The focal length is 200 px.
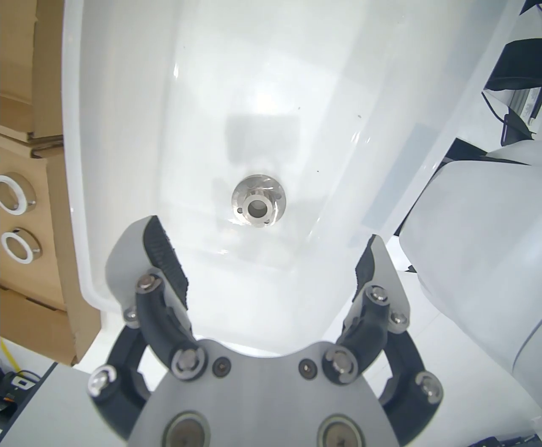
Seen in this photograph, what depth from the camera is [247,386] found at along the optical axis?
5.4 cm

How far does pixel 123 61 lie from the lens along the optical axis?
0.536 ft

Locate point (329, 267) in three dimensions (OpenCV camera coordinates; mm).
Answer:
(80, 51, 247)

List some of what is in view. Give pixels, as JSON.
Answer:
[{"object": "clear bin", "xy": [119, 148]}]

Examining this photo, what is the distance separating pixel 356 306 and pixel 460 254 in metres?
0.184

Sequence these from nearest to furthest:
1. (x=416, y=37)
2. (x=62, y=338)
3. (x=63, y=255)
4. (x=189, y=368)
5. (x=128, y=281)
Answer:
(x=189, y=368) → (x=128, y=281) → (x=416, y=37) → (x=63, y=255) → (x=62, y=338)

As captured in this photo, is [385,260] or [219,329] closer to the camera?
[385,260]

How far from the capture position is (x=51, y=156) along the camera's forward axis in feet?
0.477

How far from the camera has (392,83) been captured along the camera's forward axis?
16.2cm

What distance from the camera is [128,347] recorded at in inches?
2.85

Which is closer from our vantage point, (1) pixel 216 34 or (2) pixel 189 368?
(2) pixel 189 368

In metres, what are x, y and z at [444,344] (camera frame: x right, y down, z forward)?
(0.995, 0.653, 1.040)

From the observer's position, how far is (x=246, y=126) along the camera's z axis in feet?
0.602

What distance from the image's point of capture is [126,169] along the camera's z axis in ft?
0.674

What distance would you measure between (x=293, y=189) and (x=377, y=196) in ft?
0.285

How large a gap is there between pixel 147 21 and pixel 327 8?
14.4 centimetres

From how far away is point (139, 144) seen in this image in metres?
0.194

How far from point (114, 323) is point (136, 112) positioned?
322 mm
